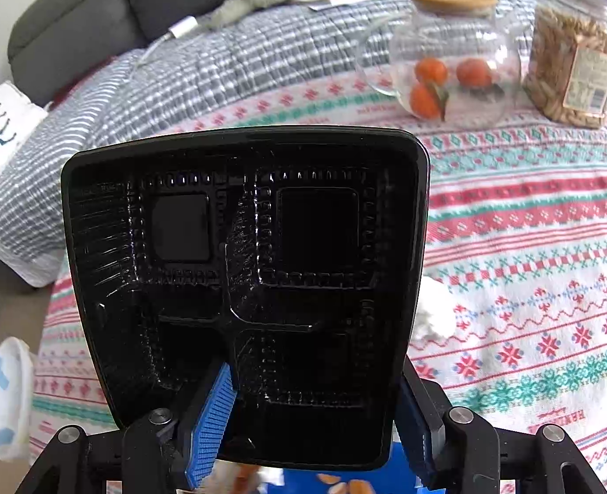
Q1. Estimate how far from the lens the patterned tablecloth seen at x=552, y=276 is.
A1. 17.2 centimeters

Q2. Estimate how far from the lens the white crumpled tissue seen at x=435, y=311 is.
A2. 16.9 centimeters

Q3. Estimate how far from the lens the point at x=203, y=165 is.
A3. 9.2 centimeters

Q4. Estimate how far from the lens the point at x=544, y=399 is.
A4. 13.3 centimeters

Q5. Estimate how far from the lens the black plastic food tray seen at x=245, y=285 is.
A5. 10.0 centimeters

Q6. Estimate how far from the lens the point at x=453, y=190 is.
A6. 23.2 centimeters

